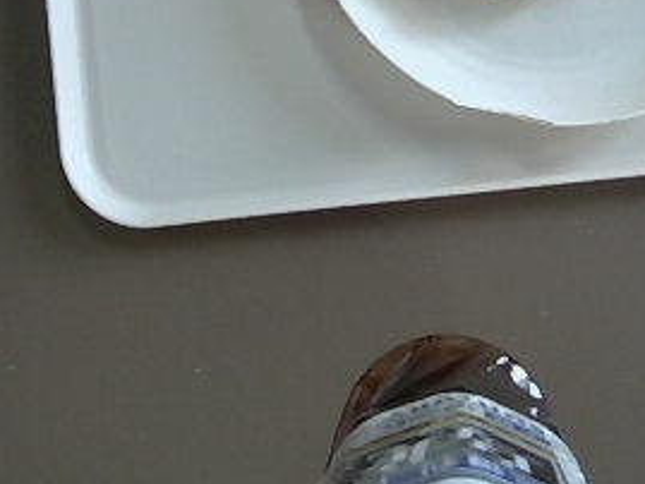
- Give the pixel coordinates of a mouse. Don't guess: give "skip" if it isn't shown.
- skip
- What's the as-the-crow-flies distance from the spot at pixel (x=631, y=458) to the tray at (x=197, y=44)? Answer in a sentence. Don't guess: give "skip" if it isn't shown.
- In the real scene, the spot at pixel (x=631, y=458) and the tray at (x=197, y=44) are separated by 23.8 cm, point to point.
